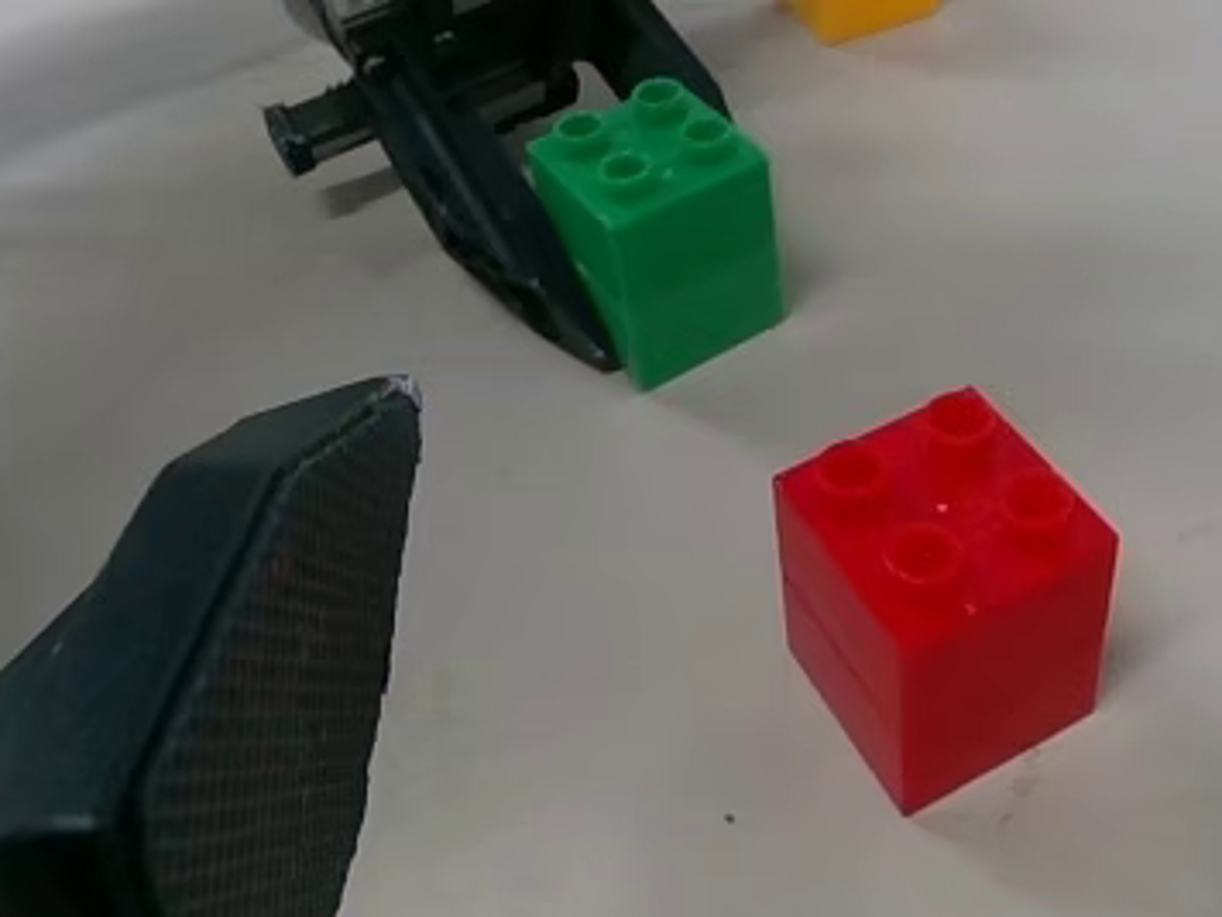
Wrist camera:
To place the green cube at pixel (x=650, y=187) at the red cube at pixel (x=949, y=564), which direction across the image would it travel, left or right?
Right
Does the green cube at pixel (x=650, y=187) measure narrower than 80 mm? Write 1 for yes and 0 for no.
1
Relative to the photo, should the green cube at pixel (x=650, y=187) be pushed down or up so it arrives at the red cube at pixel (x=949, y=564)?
Down
